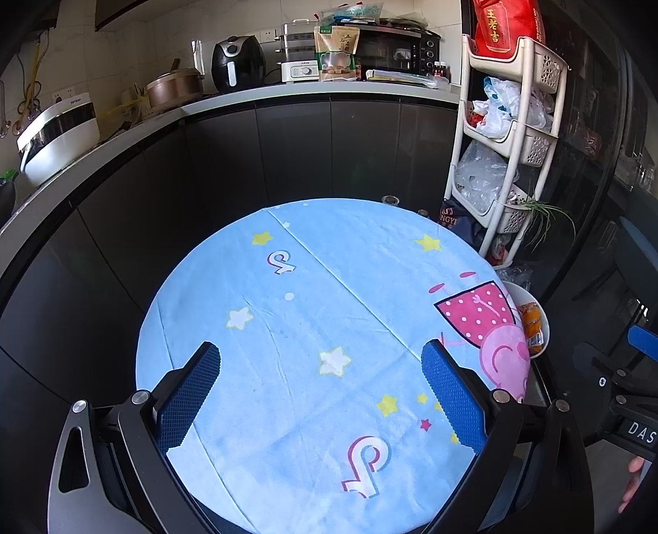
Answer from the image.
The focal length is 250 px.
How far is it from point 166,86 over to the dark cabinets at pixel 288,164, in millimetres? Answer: roughly 702 mm
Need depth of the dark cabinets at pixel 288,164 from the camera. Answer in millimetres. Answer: Roughly 1023 mm from the viewpoint.
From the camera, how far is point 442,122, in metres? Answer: Roughly 0.915 m.
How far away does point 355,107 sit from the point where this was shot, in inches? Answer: The camera is 34.0 in from point 355,107.
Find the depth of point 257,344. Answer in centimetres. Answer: About 29.2 cm.
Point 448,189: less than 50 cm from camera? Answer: nope
